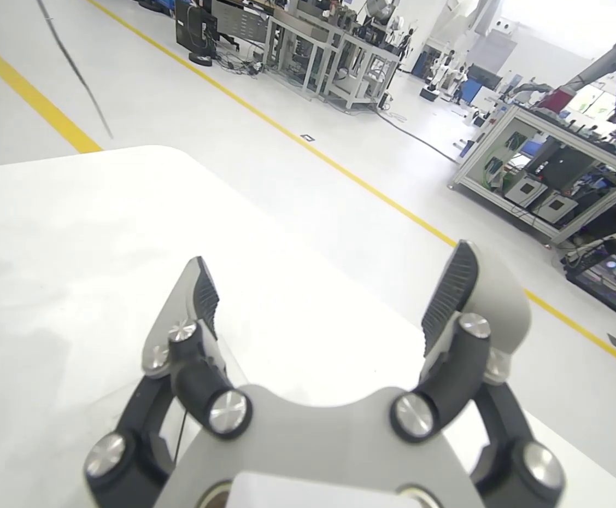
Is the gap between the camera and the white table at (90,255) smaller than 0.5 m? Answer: Yes
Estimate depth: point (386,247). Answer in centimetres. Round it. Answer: 156 cm
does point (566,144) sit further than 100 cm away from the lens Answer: Yes
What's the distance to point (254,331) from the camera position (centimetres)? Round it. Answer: 28 cm
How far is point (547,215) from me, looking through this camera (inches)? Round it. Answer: 89 in
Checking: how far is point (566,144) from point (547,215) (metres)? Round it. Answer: 0.71 m
